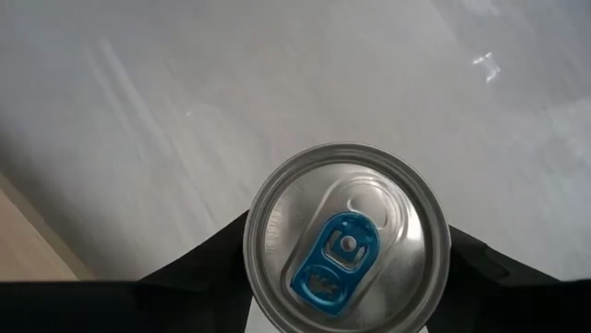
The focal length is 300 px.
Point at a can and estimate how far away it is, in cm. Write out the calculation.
Location: (347, 243)
Endpoints: (244, 238), (449, 238)
Apparent span = 449 - 244 = 205 px
Physical span ≈ 5.1 cm
Depth = focal length × physical span / apparent span = 300 × 5.1 / 205 = 7.5 cm
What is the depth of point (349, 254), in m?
0.07
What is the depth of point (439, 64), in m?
0.23
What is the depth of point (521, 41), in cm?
22.8
